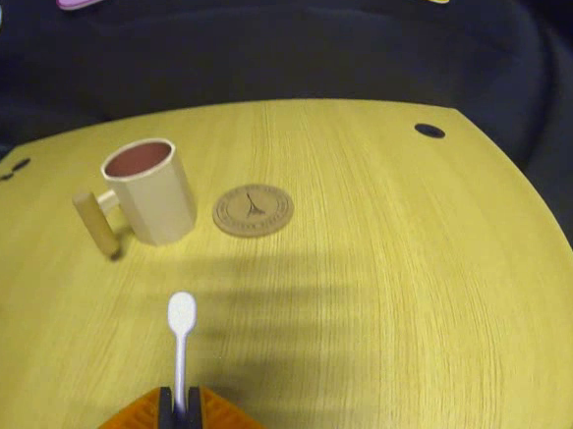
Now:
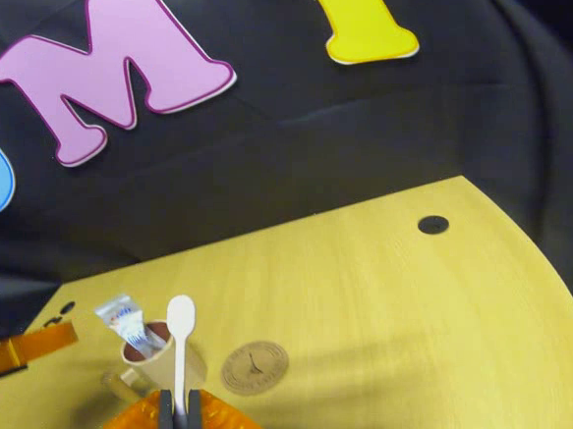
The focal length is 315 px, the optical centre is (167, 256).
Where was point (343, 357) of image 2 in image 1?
[345, 221]
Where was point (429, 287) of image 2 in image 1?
[424, 181]
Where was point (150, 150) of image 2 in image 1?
[161, 5]
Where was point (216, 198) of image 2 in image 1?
[215, 63]
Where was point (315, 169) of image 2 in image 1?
[322, 59]
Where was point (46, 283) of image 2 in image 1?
out of view
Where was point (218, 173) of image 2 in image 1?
[225, 39]
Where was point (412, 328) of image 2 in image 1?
[411, 210]
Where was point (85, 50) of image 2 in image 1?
out of view
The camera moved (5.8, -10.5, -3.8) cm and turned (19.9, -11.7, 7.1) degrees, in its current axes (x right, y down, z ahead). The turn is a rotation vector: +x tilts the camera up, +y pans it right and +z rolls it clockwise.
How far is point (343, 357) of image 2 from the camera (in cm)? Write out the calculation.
Same point in image 1: (345, 221)
Lens distortion: too large to triangulate
Depth: about 31.0 cm
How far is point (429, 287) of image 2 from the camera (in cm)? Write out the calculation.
Same point in image 1: (424, 181)
Lens distortion: too large to triangulate
Depth: about 30.1 cm
